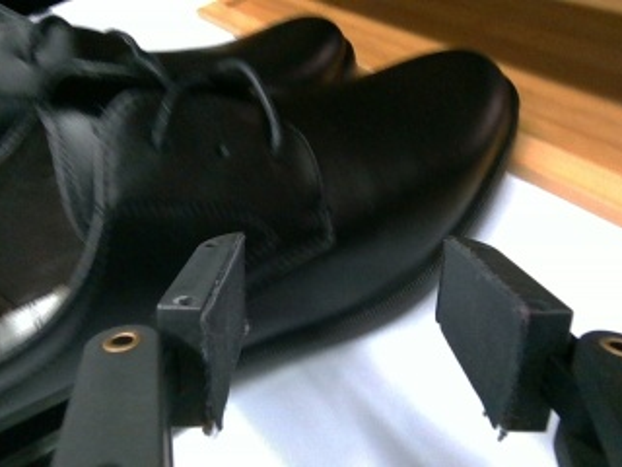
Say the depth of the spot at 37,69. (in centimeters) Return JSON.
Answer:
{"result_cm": 14.7}
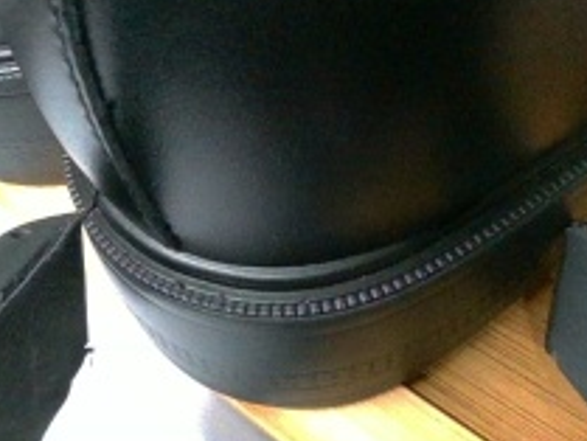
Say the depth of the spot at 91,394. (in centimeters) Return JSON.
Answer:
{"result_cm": 12.1}
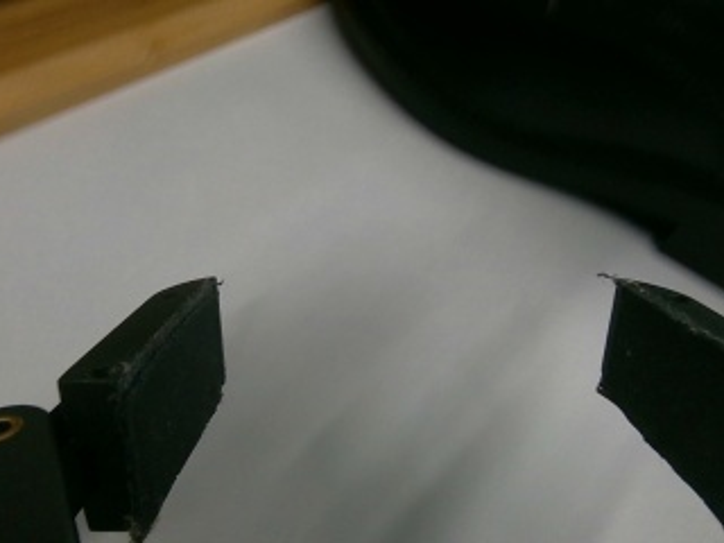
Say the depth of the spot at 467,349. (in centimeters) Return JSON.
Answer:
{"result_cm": 15.8}
